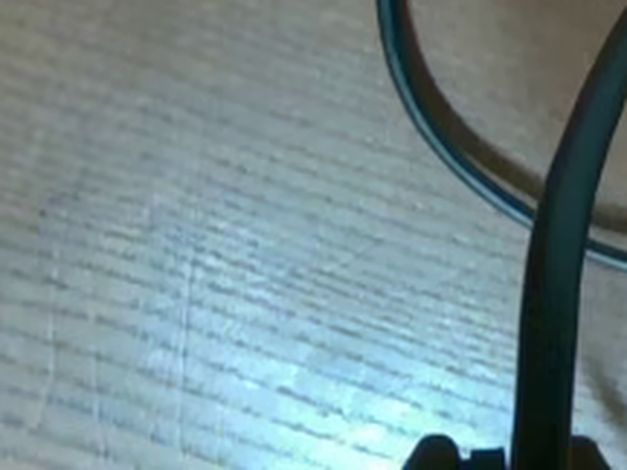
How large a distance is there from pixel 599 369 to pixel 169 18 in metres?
0.121

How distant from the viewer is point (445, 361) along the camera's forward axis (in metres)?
0.214

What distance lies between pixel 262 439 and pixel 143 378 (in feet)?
0.098

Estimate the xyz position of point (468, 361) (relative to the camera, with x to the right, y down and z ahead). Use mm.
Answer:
(36, 28, 213)

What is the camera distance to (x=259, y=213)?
0.213m

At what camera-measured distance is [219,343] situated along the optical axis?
0.222 metres

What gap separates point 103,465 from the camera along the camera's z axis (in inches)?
9.22

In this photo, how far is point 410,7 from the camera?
0.197 m

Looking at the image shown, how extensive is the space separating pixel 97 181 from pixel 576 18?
0.109 metres

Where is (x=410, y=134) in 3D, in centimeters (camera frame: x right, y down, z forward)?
(2.1, -2.2, 20.3)

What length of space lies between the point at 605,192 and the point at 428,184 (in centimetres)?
3.9

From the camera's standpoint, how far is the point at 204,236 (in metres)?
0.217

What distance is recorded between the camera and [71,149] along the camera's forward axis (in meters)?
0.217

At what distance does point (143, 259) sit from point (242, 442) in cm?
4.7

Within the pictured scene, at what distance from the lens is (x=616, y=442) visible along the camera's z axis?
0.212 m

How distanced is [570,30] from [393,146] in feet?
0.149

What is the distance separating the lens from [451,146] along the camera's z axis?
0.661 ft

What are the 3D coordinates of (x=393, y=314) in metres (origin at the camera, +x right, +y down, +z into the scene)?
(0.019, 0.018, 0.214)
